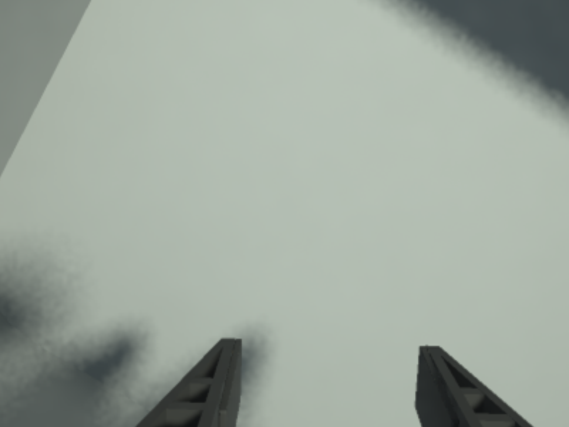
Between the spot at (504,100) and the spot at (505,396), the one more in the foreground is the spot at (504,100).
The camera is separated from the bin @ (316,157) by 22 cm.
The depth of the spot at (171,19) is 21 cm.
